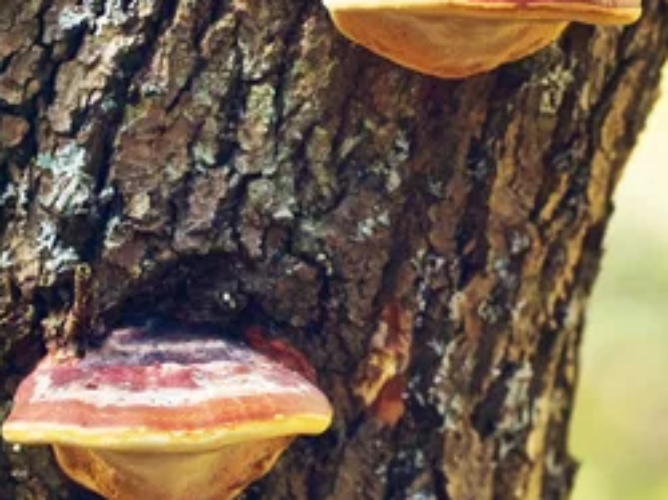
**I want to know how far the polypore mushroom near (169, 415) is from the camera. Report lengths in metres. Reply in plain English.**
0.730 m or so.

